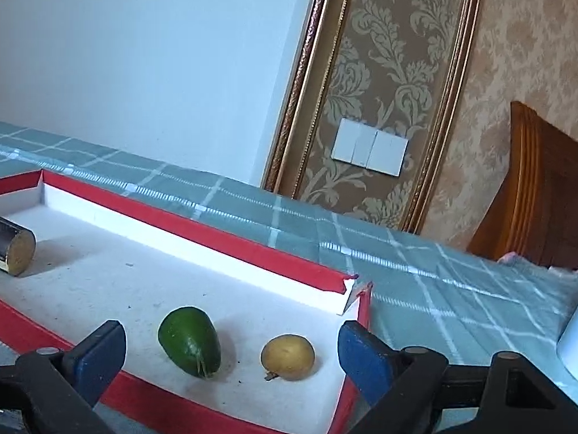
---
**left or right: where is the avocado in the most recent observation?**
Left

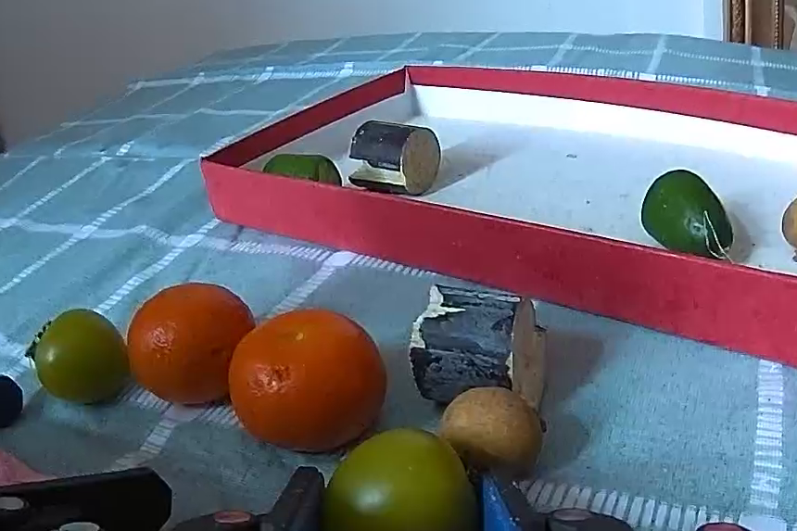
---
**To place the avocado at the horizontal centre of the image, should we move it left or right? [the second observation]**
Left

